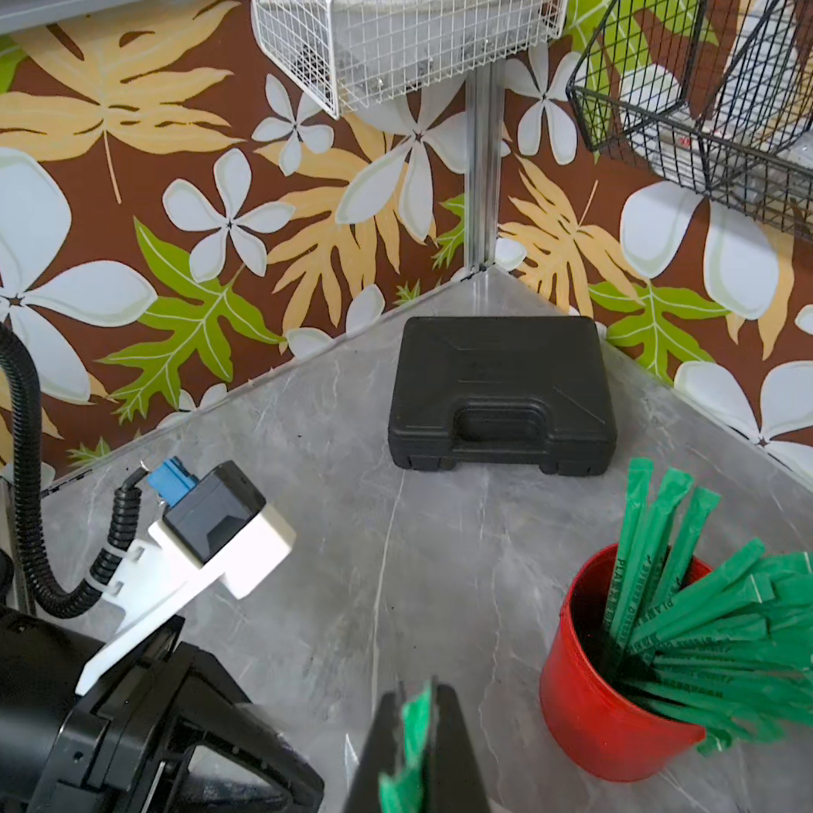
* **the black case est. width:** 8.9 inches.
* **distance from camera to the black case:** 22.2 inches.
